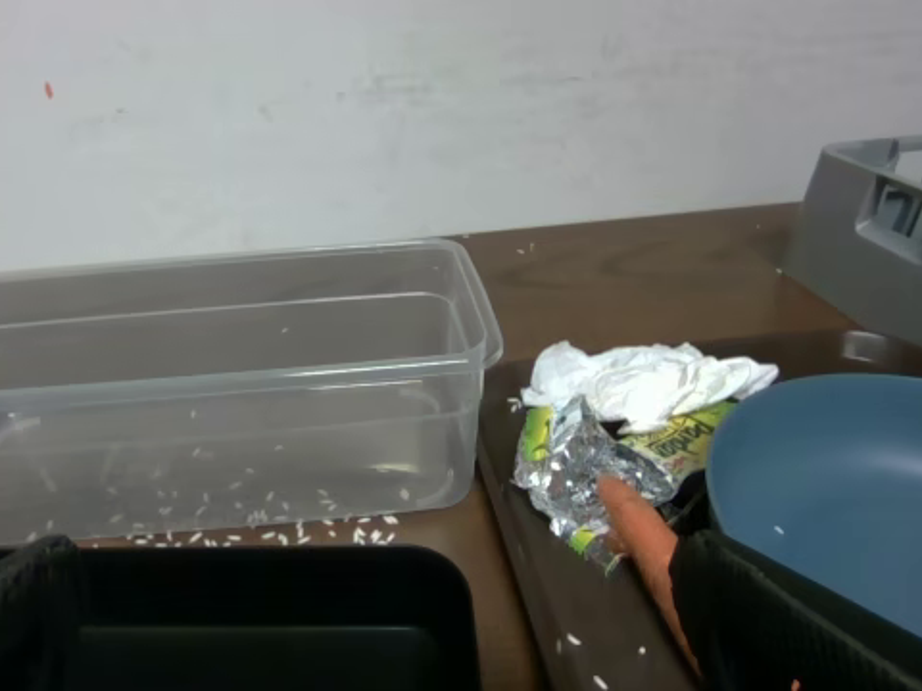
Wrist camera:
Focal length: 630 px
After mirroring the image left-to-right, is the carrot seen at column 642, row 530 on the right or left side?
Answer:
left
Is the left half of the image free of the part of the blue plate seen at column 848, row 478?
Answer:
yes
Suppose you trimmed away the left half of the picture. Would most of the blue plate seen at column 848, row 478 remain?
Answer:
yes
